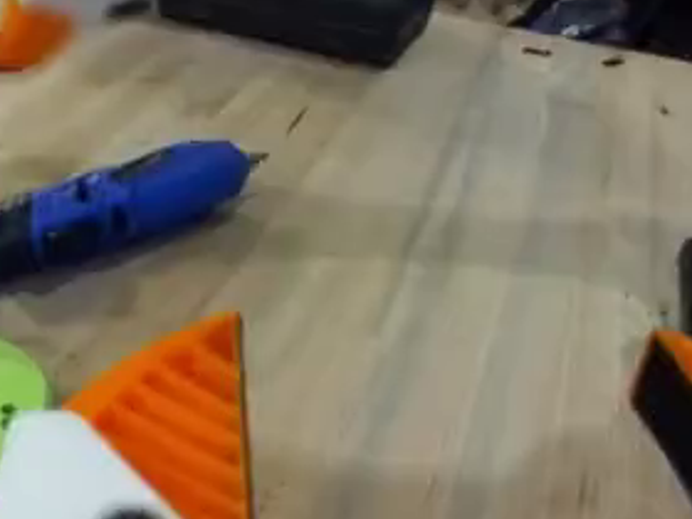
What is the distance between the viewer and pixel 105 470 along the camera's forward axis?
0.448 feet

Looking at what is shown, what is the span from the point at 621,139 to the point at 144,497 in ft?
2.237

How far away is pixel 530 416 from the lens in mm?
445

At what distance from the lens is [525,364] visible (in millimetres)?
481

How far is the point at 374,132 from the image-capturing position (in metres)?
0.699

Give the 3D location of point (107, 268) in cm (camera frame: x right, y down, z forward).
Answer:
(-13.4, 0.5, 49.3)

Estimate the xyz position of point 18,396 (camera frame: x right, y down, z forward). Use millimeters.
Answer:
(-139, 58, 367)

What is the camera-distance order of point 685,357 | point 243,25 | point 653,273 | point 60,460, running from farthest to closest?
point 243,25, point 653,273, point 685,357, point 60,460

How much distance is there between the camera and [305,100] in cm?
73.7

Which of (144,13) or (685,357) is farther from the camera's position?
(144,13)

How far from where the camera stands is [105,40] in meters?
0.786

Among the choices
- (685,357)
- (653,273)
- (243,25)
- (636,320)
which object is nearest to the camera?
(685,357)

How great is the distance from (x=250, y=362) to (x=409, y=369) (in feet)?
0.265

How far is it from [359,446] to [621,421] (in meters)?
0.135

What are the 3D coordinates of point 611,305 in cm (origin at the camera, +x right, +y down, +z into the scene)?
(15.1, 2.7, 54.1)

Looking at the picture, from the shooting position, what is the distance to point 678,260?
591mm

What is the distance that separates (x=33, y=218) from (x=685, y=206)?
44.9 centimetres

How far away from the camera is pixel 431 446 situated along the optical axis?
1.364ft

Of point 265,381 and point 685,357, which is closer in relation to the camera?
point 685,357

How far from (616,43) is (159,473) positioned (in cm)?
170.0

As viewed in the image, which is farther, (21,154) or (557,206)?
(557,206)

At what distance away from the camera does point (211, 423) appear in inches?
6.22

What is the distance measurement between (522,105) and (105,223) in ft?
1.399
